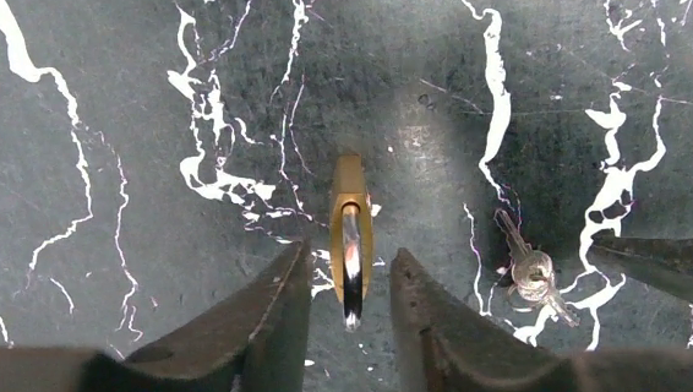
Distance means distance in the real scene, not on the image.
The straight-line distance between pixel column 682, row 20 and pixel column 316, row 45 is 112 millimeters.
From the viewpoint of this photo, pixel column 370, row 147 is 173 millimeters away.
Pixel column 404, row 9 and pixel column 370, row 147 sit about 44 millimeters from each other.
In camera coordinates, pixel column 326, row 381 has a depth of 214 millimeters.
